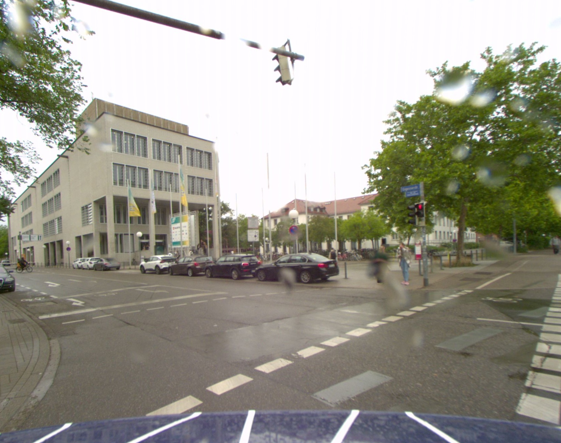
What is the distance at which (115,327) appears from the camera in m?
6.88

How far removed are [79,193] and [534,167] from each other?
166 ft

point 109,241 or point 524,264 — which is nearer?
point 524,264

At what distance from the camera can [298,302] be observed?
30.5ft

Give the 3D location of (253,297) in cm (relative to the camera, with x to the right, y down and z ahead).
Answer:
(-103, 266, 1044)

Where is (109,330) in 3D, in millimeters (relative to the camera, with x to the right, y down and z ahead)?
(-4043, 2538, 6597)

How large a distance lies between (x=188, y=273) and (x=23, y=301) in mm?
10015

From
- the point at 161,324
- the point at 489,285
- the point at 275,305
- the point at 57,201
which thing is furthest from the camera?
the point at 57,201

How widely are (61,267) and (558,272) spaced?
183 ft

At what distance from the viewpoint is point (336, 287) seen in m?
13.3

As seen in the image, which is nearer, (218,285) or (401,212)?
(218,285)

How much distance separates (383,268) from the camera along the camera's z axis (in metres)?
13.1

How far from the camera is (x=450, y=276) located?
47.5ft

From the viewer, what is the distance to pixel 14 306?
10.4 meters

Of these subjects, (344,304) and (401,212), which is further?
(401,212)

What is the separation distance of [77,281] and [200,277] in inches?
337

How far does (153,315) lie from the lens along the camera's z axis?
8008 mm

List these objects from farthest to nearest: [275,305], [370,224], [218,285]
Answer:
[370,224] > [218,285] > [275,305]

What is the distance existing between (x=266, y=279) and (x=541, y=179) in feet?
50.4

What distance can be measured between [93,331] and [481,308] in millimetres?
9224

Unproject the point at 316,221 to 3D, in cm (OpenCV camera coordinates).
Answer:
(441, 11, 4160)

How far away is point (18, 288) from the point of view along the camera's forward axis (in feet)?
54.8

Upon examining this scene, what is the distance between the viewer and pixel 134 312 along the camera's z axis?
27.7 feet
